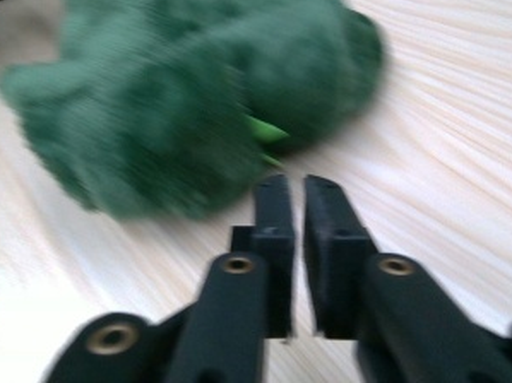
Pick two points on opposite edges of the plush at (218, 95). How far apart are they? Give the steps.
True size ≈ 16.2 cm
Edge pixels: (2, 95), (372, 95)
Apparent size = 372 - 2 = 370 px
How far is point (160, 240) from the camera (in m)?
0.16
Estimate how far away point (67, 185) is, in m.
0.14
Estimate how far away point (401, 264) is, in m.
0.07
